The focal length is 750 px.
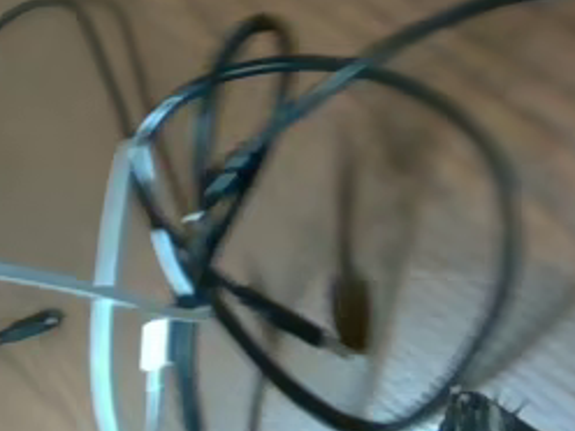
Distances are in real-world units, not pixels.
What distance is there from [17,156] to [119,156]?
0.087 metres

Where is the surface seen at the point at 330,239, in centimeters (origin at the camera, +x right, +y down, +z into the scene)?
(1.4, 0.9, 27.5)

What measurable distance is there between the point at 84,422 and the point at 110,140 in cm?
13.2

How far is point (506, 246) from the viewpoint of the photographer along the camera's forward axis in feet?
0.791

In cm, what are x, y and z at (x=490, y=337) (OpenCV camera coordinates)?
(5.9, 3.6, 24.0)

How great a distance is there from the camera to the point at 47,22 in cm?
38.7

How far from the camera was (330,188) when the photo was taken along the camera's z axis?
277 millimetres

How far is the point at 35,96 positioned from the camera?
0.386 meters

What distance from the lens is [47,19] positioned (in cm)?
38.7

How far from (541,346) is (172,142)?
0.167m

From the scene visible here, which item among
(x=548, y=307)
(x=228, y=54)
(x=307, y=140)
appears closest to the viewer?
(x=548, y=307)

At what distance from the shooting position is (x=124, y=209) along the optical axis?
330 mm

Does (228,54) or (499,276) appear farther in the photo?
(228,54)

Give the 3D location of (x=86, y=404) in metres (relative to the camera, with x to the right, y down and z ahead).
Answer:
(-0.092, 0.087, 0.336)

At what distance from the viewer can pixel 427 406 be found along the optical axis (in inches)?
9.79

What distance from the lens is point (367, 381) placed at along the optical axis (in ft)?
0.854

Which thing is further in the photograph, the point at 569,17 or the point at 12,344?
the point at 12,344

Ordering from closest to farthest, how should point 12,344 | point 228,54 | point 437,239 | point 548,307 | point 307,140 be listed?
point 548,307, point 437,239, point 307,140, point 228,54, point 12,344

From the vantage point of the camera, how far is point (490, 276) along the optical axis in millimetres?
243

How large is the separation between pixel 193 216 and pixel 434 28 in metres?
0.113

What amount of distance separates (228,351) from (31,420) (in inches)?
5.12

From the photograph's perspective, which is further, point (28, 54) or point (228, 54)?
point (28, 54)

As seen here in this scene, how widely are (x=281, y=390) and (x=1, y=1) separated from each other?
11.28 inches
